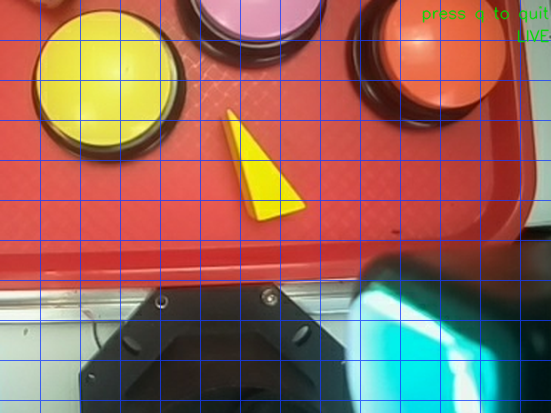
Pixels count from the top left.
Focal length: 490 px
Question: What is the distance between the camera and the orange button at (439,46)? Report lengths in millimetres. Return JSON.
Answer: {"result_mm": 271}

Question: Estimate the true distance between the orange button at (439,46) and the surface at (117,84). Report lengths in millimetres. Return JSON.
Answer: {"result_mm": 173}

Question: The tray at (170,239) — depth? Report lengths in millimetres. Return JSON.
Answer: {"result_mm": 280}

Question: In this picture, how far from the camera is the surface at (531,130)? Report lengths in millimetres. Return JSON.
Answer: {"result_mm": 309}

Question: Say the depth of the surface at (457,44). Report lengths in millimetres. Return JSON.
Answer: {"result_mm": 274}

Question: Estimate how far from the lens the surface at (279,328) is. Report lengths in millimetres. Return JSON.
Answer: {"result_mm": 271}

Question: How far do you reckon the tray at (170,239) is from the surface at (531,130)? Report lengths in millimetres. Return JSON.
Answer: {"result_mm": 222}

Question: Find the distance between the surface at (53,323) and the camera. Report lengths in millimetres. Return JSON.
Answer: {"result_mm": 270}

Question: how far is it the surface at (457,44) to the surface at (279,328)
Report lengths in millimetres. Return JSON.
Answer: {"result_mm": 180}

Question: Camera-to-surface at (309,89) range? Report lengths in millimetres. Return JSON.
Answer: {"result_mm": 294}

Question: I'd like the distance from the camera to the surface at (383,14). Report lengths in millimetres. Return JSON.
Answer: {"result_mm": 273}

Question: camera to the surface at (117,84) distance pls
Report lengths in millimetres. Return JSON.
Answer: {"result_mm": 238}

